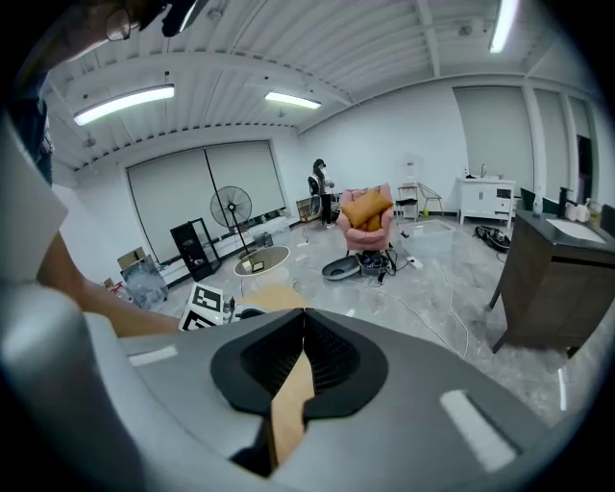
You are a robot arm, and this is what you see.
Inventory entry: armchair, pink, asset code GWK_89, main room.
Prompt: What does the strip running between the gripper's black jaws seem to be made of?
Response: Possibly light-coloured wood

Prompt: Please identify which of the spot at x=358, y=306 and the spot at x=325, y=258 is nearest the camera.
Response: the spot at x=358, y=306

Prompt: Tell me the distance from the camera to the standing fan near x=230, y=206.
Response: 2.63 meters

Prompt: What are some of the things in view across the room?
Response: There is a pink armchair with an orange cushion, a large fan, a round table, a white cabinet and a dark cabinet on legs.

Prompt: What's the camera-distance offset of the spot at x=387, y=210 beyond the spot at x=204, y=295?
Response: 1.25 meters

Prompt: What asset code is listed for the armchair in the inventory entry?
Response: The asset code listed for the armchair is GWK_89.

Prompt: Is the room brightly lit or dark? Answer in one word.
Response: Bright

